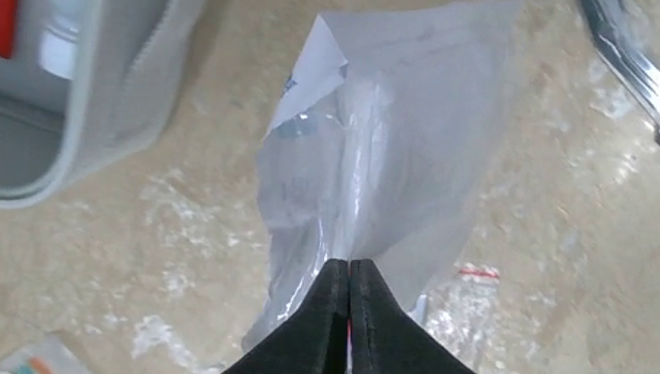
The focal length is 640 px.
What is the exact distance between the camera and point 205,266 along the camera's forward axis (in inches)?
12.86

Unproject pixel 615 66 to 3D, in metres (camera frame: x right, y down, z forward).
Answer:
(0.117, -0.049, 0.257)

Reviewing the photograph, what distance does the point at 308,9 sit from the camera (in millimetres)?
277

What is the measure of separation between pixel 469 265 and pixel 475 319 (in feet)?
0.094

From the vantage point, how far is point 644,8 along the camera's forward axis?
248 millimetres

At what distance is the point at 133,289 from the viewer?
13.40 inches

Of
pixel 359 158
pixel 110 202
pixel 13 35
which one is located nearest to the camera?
pixel 359 158

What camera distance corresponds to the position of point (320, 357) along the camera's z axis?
8.7cm

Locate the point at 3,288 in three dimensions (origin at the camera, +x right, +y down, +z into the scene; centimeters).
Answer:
(-18.2, 5.7, 35.9)

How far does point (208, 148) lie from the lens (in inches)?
12.07

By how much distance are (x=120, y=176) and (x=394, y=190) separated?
0.207 metres

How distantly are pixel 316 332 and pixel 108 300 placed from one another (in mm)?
278

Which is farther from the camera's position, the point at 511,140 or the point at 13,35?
the point at 13,35

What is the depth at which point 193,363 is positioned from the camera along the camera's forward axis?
1.136ft

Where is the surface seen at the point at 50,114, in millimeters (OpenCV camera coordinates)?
(-134, -34, 310)

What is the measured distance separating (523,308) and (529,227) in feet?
0.136

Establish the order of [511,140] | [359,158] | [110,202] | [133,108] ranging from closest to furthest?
1. [359,158]
2. [133,108]
3. [511,140]
4. [110,202]

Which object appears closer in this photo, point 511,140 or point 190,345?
point 511,140

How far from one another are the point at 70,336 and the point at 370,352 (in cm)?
31.5

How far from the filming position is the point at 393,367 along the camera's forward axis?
3.27 inches

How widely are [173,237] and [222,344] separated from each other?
0.064 m

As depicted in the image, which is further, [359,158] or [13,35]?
[13,35]

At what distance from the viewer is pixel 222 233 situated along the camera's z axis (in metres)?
0.318
